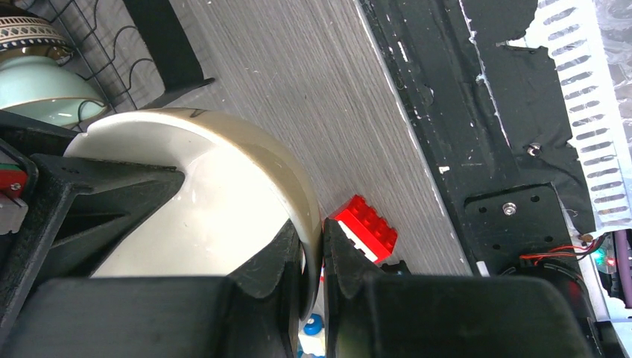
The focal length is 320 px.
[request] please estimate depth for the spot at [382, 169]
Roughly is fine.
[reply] Close to 31 cm.
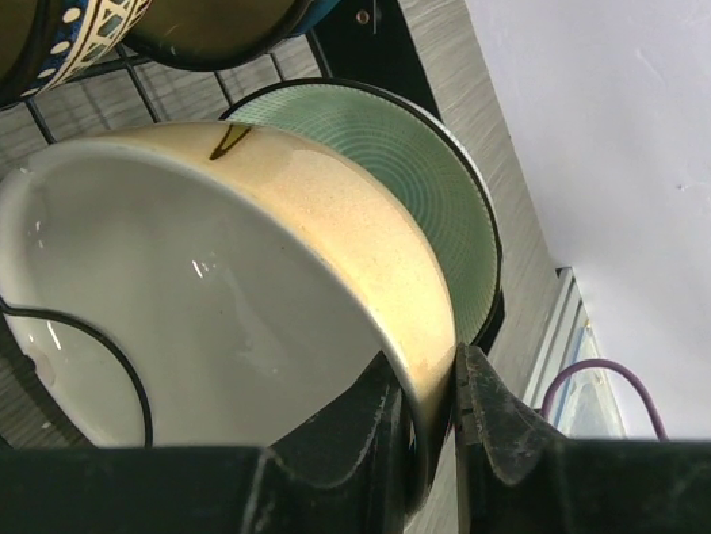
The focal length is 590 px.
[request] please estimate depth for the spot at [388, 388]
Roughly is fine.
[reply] Close to 11 cm.
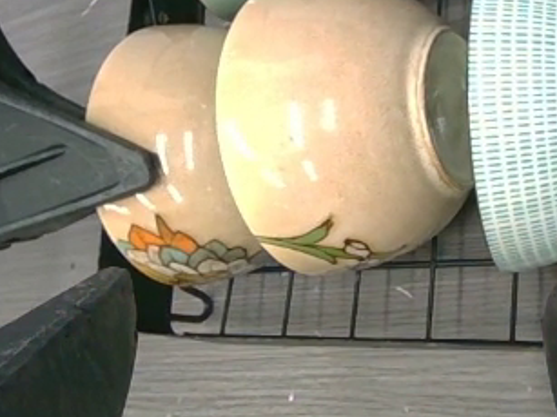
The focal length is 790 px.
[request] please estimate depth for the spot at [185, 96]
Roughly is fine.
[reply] Close to 30 cm.
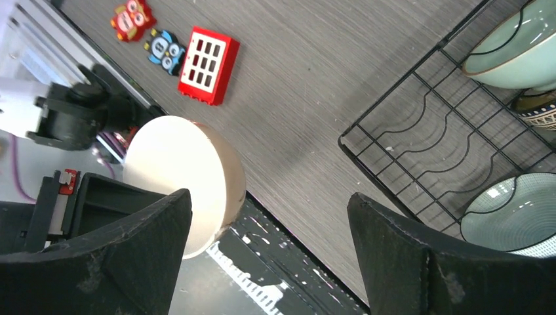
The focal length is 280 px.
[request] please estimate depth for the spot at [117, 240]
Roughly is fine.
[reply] Close to 8 cm.
